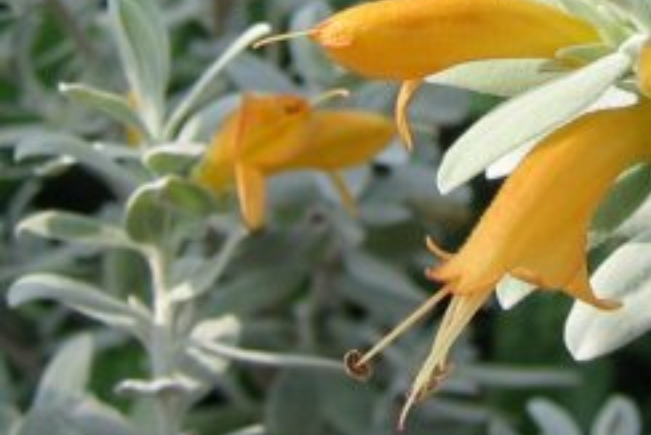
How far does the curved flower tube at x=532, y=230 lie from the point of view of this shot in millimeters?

217 millimeters

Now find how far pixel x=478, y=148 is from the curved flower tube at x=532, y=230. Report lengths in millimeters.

8 millimeters

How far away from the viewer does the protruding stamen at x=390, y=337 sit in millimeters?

221 millimeters

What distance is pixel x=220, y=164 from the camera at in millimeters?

274 millimeters

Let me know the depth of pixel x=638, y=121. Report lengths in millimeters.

228 millimeters

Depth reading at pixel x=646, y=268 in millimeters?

241 millimeters

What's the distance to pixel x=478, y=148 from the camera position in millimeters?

219 millimeters

